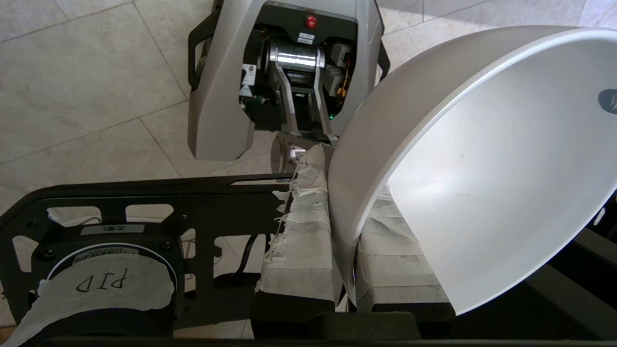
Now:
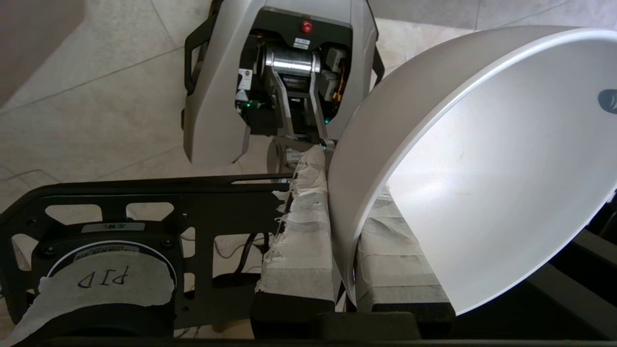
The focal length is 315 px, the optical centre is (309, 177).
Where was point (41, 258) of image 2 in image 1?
on the gripper
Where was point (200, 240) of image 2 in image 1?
on the gripper
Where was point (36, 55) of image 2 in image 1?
out of view
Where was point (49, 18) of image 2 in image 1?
out of view
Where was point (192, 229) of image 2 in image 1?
on the gripper
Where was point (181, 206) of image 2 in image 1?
on the gripper
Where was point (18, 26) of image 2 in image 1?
out of view
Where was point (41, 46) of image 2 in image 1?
out of view
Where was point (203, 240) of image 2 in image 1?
on the gripper
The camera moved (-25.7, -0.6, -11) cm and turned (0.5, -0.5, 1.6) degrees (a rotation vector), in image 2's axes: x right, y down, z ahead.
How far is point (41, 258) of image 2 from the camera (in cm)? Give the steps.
Same point in image 1: it moves with the camera, so can't triangulate
Estimated depth ≈ 21.6 cm
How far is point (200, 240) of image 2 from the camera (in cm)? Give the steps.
Same point in image 1: it moves with the camera, so can't triangulate
Estimated depth ≈ 27.4 cm
